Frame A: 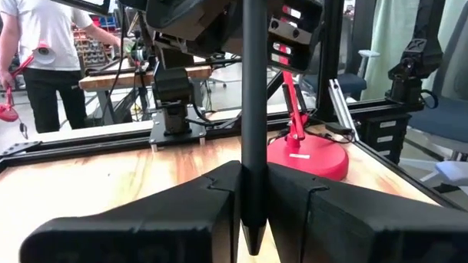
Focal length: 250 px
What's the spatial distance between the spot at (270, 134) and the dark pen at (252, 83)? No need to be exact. roughly 0.51 meters
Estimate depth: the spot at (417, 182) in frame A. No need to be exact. roughly 0.40 meters
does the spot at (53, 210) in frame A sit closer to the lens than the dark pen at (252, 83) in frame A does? no
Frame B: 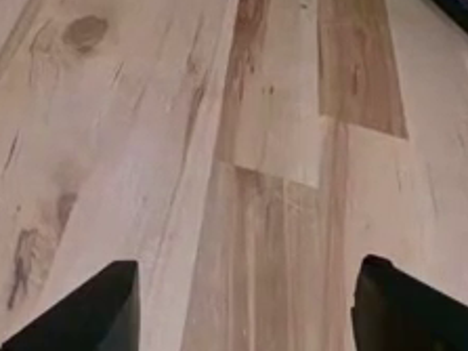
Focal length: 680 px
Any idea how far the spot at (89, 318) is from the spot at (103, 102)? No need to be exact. roughly 0.20 meters
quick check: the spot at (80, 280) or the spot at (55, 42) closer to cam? the spot at (80, 280)
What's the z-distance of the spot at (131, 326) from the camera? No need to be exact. roughly 0.09 meters
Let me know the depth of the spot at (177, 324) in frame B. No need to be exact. roughly 0.21 meters
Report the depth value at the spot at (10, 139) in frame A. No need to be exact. roughly 2.70 meters
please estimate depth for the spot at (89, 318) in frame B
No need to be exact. roughly 0.08 meters
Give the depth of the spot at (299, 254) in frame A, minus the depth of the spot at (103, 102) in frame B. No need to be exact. -0.20 meters
